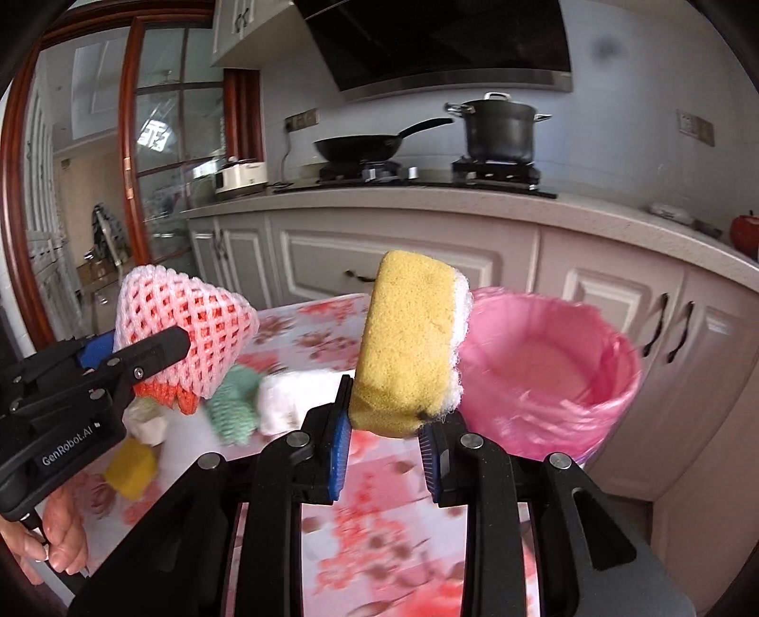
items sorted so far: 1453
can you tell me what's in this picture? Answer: a kitchen with two black grippers over a floral-covered table, one holding a yellow and white sponge and the other a pink foam net, with a lined bin beside them and a pan and pot on the stove behind.
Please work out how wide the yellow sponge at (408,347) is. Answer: About 0.033 m.
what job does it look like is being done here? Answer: it looks like items from the table are being picked up with grippers, probably to go in the bin.
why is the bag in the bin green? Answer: it's not green, it's pink
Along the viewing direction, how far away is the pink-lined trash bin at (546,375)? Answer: 0.389 m or so.
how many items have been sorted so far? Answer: 1453 items
